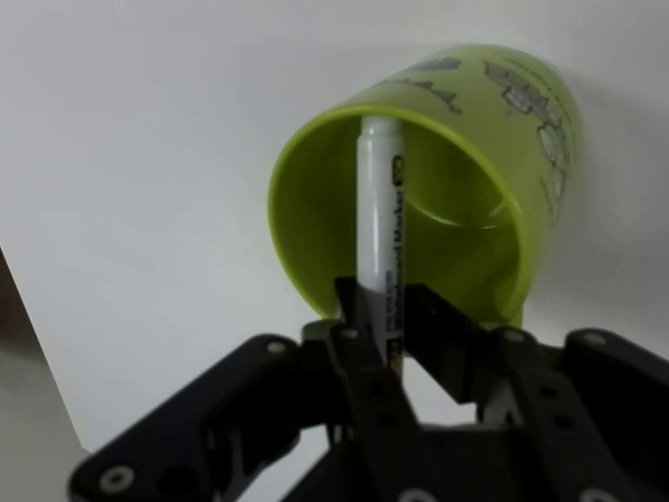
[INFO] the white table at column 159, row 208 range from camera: 35 cm
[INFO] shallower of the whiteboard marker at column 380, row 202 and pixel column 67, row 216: the whiteboard marker at column 380, row 202
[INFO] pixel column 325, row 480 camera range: 8 cm
